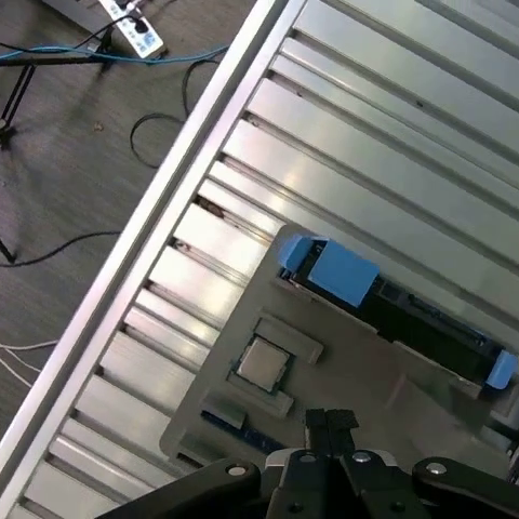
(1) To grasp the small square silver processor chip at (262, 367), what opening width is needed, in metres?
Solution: around 0.034 m
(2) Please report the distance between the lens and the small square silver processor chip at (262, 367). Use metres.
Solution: around 0.328 m
